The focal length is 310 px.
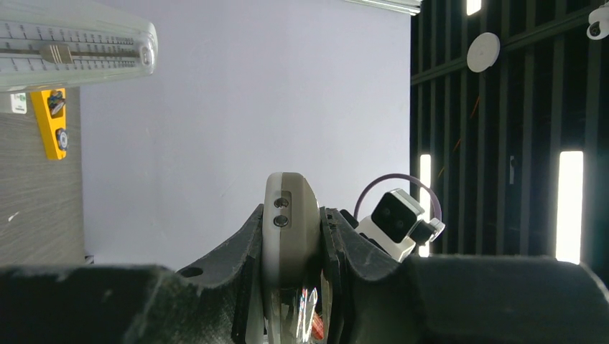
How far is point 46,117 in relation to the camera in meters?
0.483

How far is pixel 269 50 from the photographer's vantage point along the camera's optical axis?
857 millimetres

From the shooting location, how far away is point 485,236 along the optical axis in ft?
6.724

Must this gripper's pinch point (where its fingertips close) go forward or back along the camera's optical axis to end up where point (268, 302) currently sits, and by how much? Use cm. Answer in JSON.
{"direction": "back", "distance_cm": 3.6}

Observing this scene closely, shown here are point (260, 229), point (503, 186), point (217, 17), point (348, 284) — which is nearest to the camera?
point (348, 284)

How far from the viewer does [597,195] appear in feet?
5.069

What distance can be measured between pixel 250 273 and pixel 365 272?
31 mm

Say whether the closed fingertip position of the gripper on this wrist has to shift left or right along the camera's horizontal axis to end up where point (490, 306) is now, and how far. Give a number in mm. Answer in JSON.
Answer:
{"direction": "right", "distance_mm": 22}

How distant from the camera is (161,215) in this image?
77.7 centimetres

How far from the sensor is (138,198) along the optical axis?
2.486 feet

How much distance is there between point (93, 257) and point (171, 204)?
212 millimetres

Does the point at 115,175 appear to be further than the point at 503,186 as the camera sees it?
No

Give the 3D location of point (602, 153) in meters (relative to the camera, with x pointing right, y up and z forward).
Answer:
(1.475, 0.098, 1.518)

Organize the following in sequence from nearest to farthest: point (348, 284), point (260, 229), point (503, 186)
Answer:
point (348, 284)
point (260, 229)
point (503, 186)

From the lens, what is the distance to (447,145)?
229.1 centimetres

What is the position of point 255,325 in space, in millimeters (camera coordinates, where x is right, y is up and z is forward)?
(-15, -45, 91)

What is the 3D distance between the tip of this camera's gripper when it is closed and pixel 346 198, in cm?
81.9

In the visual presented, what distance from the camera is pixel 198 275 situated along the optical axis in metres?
0.072

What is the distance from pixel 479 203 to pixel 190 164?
1.911m

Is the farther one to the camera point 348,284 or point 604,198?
point 604,198

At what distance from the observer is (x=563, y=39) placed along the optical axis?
1579mm

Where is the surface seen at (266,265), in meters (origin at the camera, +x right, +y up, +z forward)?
(-0.013, -0.032, 0.108)

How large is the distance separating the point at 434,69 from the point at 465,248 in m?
1.356

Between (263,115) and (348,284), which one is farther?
(263,115)

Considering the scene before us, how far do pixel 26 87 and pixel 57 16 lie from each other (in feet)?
0.230

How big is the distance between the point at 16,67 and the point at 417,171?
2662mm

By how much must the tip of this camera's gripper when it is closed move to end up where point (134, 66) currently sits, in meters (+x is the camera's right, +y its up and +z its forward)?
(-0.149, 0.114, 0.126)
